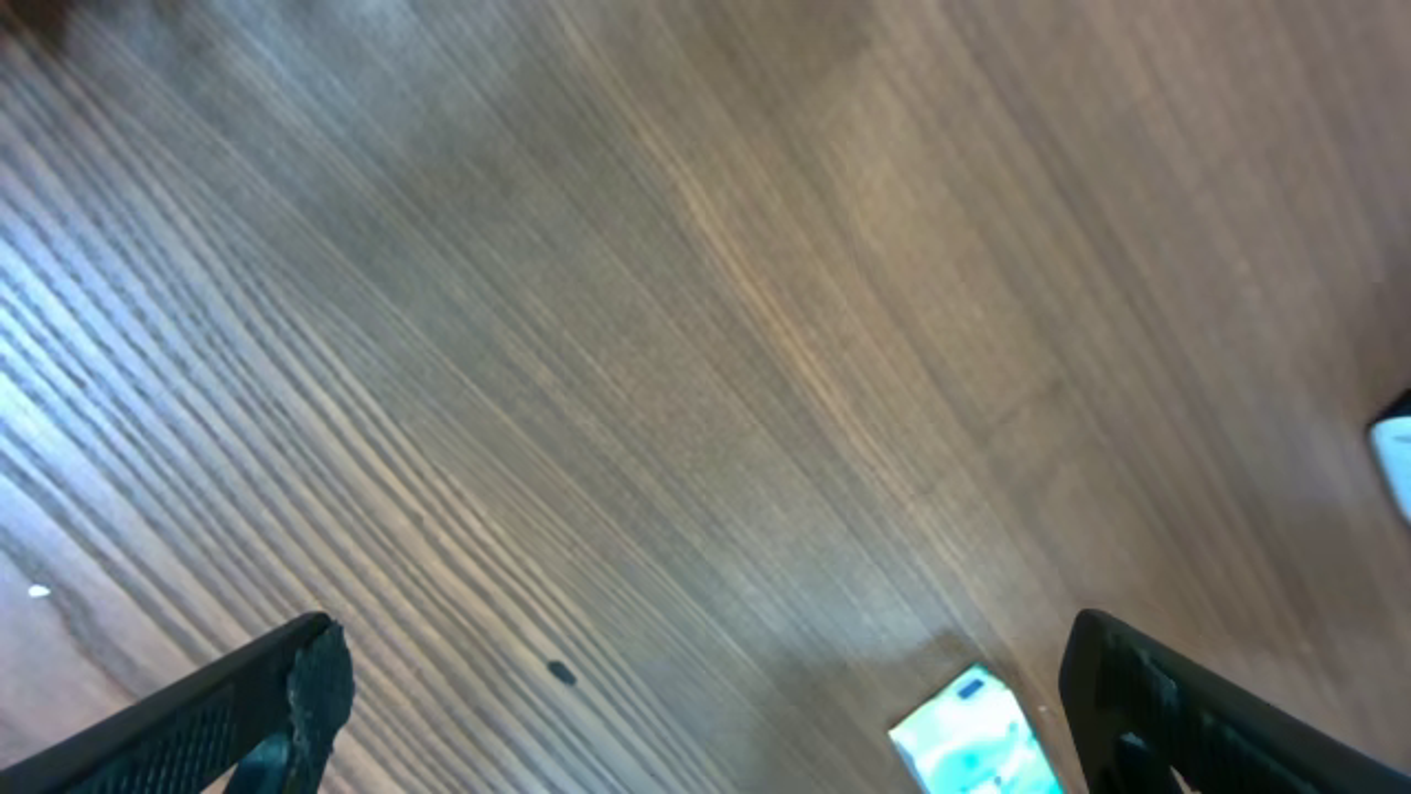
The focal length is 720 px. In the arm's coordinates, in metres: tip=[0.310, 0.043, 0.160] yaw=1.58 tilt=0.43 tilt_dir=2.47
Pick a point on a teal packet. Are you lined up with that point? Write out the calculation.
Teal packet: pixel (966, 742)
Going straight down, the gripper lands at: (569, 434)
Gap right in the image ≈ 0.168 m
Gap up in the image ≈ -0.142 m
Image right, in the arm's axes = (cos(yaw), sin(yaw)) = (cos(1.58), sin(1.58)) = (-0.009, 1.000)
Image up, in the arm's axes = (-sin(yaw), cos(yaw)) = (-1.000, -0.009)
Move = gap right × image right + gap up × image up = 0.168 × (-0.009, 1.000) + (-0.142) × (-1.000, -0.009) = (0.140, 0.169) m
Target = tip + move = (0.310, 0.043) + (0.140, 0.169) = (0.450, 0.212) m
Length of the move = √(0.140² + 0.169²) = 0.219 m
Lined up (within 0.02 m)? 0.219 ≥ 0.02, so no
